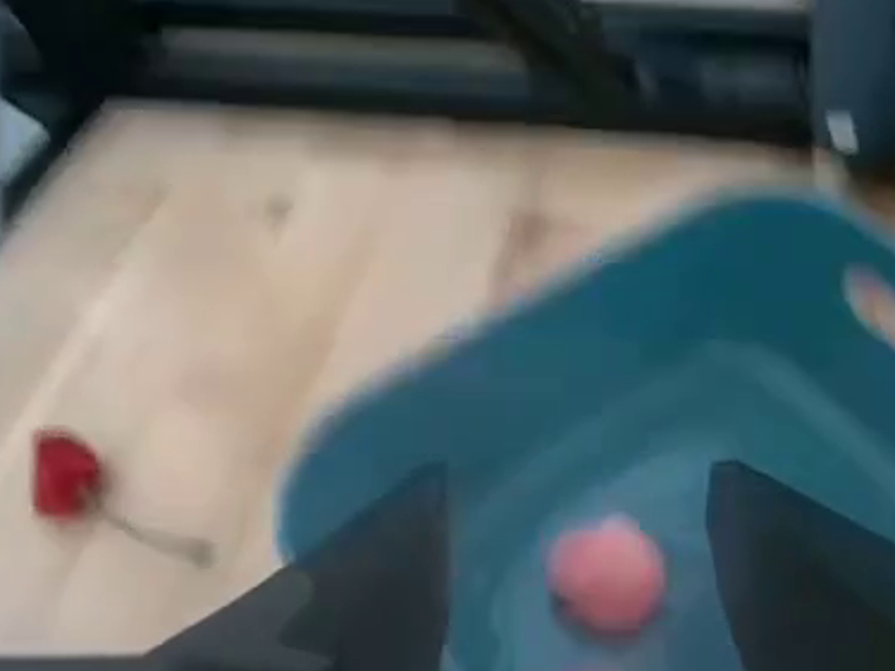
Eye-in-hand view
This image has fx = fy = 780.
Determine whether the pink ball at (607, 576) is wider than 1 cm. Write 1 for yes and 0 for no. 1
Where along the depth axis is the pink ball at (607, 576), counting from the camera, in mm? 190 mm
